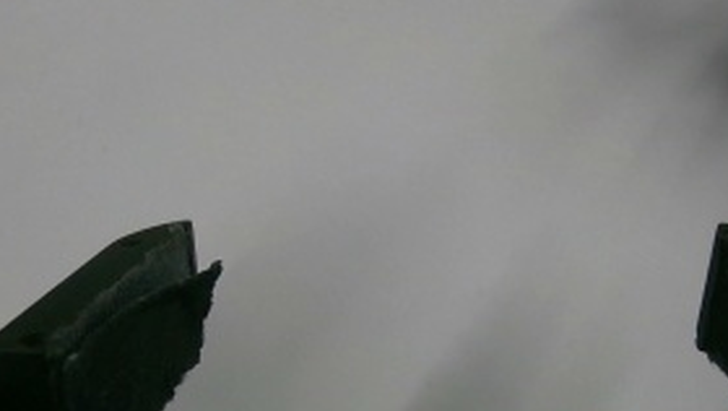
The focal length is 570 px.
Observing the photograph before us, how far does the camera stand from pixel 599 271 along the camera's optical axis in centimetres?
20.2

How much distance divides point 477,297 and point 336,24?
167mm

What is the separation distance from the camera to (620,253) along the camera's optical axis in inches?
8.16

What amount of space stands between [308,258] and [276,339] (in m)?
0.032

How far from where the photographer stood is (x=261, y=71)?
0.877 ft

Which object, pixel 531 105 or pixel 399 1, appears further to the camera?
pixel 399 1

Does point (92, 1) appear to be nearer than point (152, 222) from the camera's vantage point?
No

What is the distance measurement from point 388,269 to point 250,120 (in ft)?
0.308

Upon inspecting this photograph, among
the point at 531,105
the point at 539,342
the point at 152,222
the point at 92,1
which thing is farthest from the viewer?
the point at 92,1

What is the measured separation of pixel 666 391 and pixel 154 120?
221mm

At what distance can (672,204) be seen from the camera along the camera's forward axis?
0.223 meters

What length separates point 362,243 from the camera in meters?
0.208

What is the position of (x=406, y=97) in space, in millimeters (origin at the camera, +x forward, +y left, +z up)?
(258, -20, 49)

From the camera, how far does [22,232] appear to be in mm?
211

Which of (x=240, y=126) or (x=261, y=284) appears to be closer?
(x=261, y=284)

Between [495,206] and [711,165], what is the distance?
0.103m

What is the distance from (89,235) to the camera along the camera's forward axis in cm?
21.0

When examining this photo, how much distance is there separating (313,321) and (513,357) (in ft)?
0.220

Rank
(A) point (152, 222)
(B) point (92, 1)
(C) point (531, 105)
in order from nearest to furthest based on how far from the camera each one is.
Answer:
(A) point (152, 222), (C) point (531, 105), (B) point (92, 1)

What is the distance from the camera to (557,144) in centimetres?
24.2

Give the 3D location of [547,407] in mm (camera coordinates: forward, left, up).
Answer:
(171, -57, -63)

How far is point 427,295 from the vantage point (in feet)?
0.641

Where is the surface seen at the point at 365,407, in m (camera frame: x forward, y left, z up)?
(0.171, -0.001, -0.061)
